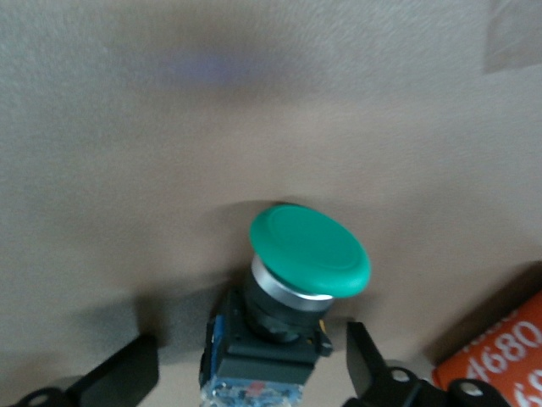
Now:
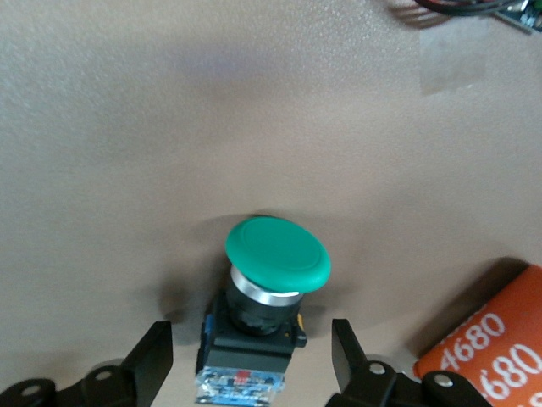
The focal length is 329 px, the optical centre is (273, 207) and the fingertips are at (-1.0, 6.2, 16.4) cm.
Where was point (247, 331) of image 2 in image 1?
[267, 338]
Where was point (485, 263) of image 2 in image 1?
[520, 266]
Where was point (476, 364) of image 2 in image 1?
[508, 376]
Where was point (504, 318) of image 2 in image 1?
[540, 327]
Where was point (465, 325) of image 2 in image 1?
[493, 332]
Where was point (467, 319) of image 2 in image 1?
[494, 325]
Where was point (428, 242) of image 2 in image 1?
[463, 241]
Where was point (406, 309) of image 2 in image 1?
[430, 313]
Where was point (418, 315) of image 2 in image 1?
[442, 319]
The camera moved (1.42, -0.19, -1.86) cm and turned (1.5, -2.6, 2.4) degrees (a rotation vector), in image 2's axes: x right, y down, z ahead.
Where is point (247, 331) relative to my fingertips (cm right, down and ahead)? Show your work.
Same point in image 1: (267, 338)
Lens distortion: small
Corrected for the turn = (267, 338) rotated by (-1.5, 2.6, -2.4) degrees = (288, 348)
Shift in x = 288 - 247 = 41 px
Pixels from centre = 288 - 273 = 15 px
Depth = (focal length * move right - pixels from centre * move ahead) / shift = (329 * 1.42 - 15 * (-1.86)) / 41 = (467.18 - (-27.9)) / 41 = 495.08 / 41 = 12.1 cm
Right of the camera = (x - centre x) * depth / focal length = (247 - 273) * 12.1 / 329 = -1.0 cm
Down from the camera = (y - centre y) * depth / focal length = (331 - 207) * 12.1 / 329 = 4.6 cm
Offset = (right, down, depth) - fingertips = (-1.0, 4.6, 12.1) - (-1.0, 6.2, 16.4) = (0.0, -1.6, -4.3) cm
Would the fingertips close on that exact spot? no
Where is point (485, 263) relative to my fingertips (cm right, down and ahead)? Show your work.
Same point in image 1: (520, 266)
Lens distortion: small
Corrected for the turn = (520, 266) rotated by (-1.5, 2.6, -2.4) degrees = (548, 266)
Shift in x = 548 - 485 = 63 px
Pixels from centre = 548 - 273 = 275 px
Depth = (focal length * move right - pixels from centre * move ahead) / shift = (329 * 1.42 - 275 * (-1.86)) / 63 = (467.18 - (-511.5)) / 63 = 978.68 / 63 = 15.5 cm
Right of the camera = (x - centre x) * depth / focal length = (485 - 273) * 15.5 / 329 = 10.0 cm
Down from the camera = (y - centre y) * depth / focal length = (263 - 207) * 15.5 / 329 = 2.6 cm
Offset = (right, down, depth) - fingertips = (10.0, 2.6, 15.5) - (-1.0, 6.2, 16.4) = (11.0, -3.6, -0.9) cm
Would the fingertips close on that exact spot? no
